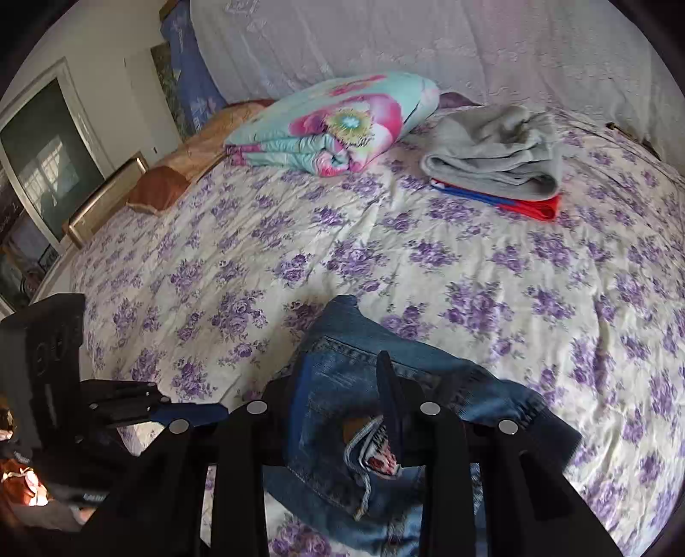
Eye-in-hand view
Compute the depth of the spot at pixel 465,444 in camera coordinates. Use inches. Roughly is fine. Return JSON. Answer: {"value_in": 2}
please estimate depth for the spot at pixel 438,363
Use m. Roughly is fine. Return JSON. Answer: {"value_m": 0.17}
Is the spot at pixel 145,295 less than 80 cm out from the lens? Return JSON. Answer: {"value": true}
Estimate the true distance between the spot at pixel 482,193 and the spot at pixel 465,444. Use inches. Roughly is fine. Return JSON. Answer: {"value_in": 15}
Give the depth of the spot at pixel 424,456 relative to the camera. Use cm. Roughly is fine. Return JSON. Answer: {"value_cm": 6}
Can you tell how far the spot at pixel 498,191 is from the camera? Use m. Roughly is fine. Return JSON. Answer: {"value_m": 0.33}
